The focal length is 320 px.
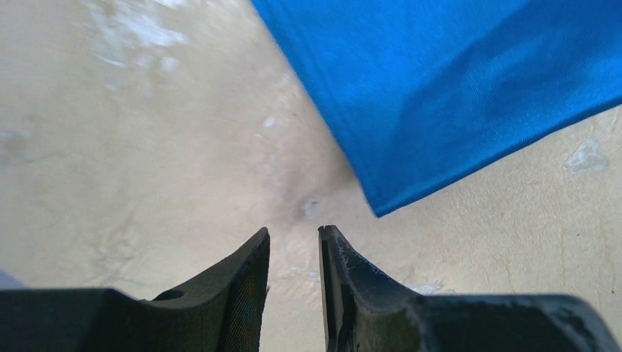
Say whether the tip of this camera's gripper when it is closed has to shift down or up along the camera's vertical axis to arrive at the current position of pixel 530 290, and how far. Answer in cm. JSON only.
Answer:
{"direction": "down", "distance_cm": 4.1}

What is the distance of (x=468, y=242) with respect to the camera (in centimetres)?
17.2

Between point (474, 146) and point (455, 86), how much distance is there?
0.030 m

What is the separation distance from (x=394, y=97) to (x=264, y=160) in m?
0.071

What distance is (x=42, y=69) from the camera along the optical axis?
152 mm

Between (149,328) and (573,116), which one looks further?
(573,116)

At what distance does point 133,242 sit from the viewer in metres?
0.201

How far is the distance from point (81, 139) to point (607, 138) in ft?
0.843

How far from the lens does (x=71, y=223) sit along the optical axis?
0.652 ft

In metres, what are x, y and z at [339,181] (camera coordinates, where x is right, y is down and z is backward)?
(0.012, 0.001, -0.163)

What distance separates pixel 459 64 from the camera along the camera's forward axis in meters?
0.128

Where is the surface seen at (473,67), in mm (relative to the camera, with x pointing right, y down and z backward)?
(65, -46, -129)

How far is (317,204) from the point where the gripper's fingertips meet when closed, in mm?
27

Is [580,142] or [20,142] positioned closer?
[580,142]

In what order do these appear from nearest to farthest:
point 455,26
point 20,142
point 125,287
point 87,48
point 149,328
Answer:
point 149,328 < point 455,26 < point 87,48 < point 20,142 < point 125,287

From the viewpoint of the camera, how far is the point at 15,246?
0.216m

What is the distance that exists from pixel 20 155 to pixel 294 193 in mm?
159

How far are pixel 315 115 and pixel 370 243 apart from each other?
0.080 meters

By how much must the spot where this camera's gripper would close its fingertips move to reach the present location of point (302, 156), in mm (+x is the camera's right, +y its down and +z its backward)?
(1, -36, -10)

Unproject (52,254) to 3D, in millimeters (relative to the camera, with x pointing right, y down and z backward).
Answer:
(-182, 52, -215)

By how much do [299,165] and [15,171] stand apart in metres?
0.170

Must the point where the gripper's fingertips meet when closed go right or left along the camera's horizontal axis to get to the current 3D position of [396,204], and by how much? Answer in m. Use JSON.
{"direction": "right", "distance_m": 0.049}

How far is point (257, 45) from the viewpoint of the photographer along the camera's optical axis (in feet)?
0.444

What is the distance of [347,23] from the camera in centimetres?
12.6

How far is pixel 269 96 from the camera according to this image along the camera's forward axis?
0.146 m

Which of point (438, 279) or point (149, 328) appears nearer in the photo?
point (149, 328)

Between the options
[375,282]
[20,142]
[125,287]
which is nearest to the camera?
[375,282]
